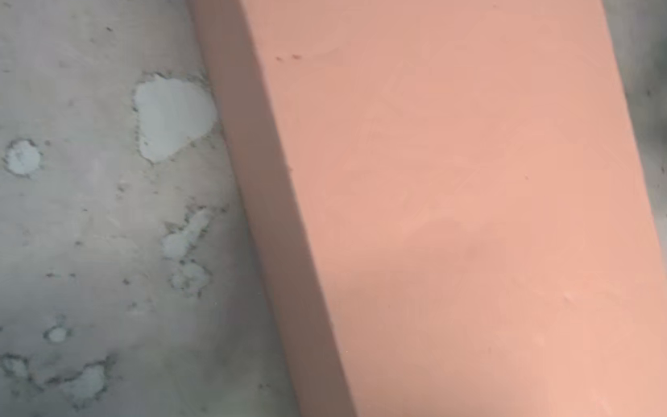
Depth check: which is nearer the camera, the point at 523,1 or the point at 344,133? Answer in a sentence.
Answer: The point at 344,133 is nearer.
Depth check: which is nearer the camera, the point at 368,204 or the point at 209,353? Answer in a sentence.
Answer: The point at 368,204 is nearer.
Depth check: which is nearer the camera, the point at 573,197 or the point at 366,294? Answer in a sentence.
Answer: The point at 366,294 is nearer.
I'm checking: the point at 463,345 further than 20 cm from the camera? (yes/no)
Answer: no
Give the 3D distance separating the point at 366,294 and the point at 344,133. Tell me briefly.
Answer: ~3.2 cm
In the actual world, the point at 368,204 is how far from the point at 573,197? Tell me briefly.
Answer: Looks like 5.9 cm.
